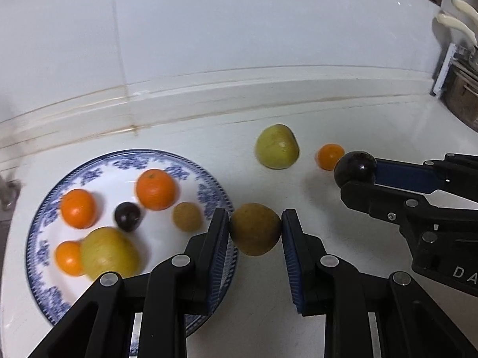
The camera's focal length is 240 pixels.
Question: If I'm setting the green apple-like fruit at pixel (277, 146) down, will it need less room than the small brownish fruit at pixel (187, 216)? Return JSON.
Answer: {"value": "no"}

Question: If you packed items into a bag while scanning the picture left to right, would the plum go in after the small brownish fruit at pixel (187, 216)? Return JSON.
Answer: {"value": "yes"}

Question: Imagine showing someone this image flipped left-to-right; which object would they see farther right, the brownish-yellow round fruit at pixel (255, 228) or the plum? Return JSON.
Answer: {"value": "the brownish-yellow round fruit"}

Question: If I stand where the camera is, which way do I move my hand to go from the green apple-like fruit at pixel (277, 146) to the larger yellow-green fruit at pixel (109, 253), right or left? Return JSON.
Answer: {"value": "left"}

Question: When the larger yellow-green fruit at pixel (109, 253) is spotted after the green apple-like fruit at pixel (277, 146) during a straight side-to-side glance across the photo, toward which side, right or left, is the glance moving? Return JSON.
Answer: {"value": "left"}

